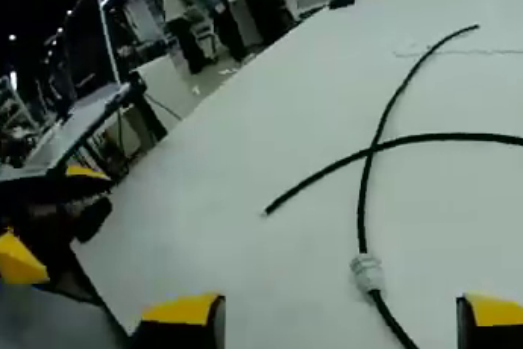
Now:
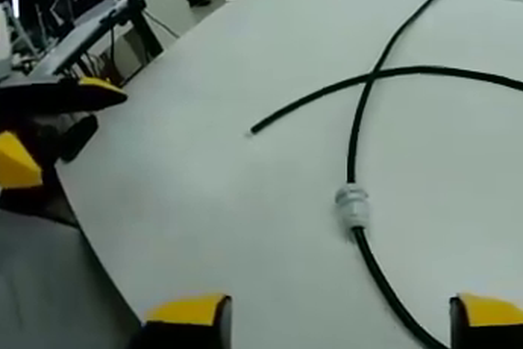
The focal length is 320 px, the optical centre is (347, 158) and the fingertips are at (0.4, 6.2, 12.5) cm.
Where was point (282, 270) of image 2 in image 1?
[304, 333]
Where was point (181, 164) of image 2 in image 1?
[196, 243]
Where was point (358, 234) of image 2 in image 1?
[375, 296]
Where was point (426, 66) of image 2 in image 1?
[422, 134]
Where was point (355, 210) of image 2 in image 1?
[370, 275]
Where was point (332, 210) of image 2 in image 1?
[349, 278]
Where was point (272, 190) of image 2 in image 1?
[288, 263]
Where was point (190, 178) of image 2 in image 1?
[206, 255]
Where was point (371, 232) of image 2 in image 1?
[386, 294]
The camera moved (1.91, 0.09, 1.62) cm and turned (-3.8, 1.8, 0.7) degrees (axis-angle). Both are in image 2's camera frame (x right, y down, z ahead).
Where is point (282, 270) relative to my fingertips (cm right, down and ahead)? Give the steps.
Same point in image 1: (304, 333)
Lens distortion: too large to triangulate
Depth: about 20.6 cm
Right of the camera: about -4.5 cm
Down from the camera: about 7.7 cm
From the fingertips = (right, down, depth) - fingertips = (-4.5, 7.7, 20.6) - (0.4, 6.2, 12.5) = (-4.9, 1.5, 8.1) cm
Would the fingertips close on that exact spot? no
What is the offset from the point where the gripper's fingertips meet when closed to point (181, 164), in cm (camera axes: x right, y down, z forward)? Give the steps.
Same point in image 1: (196, 243)
Lens distortion: too large to triangulate
Depth: about 31.0 cm
Right of the camera: about -17.9 cm
Down from the camera: about 0.7 cm
From the fingertips = (right, down, depth) - fingertips = (-17.9, 0.7, 31.0) - (0.4, 6.2, 12.5) = (-18.3, -5.5, 18.5) cm
Would the fingertips close on that exact spot? no
